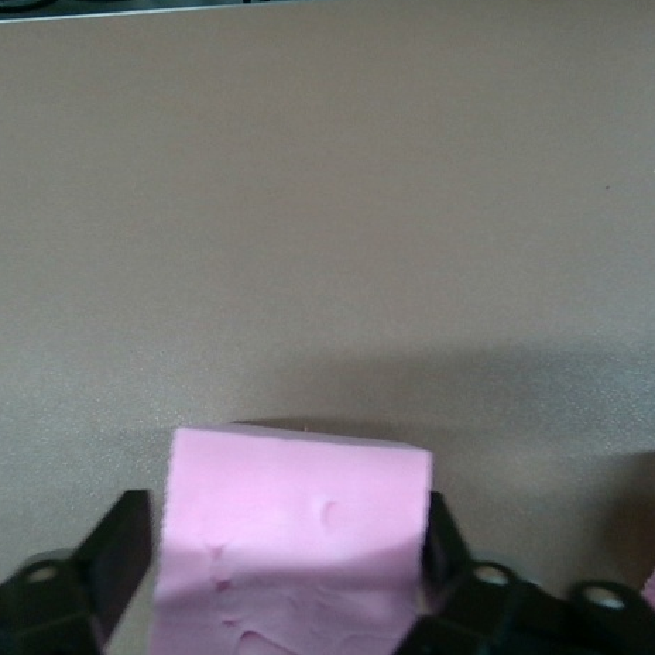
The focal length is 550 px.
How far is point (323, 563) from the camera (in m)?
0.121
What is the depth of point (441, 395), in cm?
19.2
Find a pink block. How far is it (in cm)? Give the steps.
Location: (294, 530)
Edges: (162, 536), (417, 565)
Span in pixels = √((417 - 162)² + (565 - 536)²) = 257 px
True span ≈ 5.7 cm
Depth = focal length × true span / span in pixels = 550 × 5.7 / 257 = 12.2 cm
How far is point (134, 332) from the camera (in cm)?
19.9
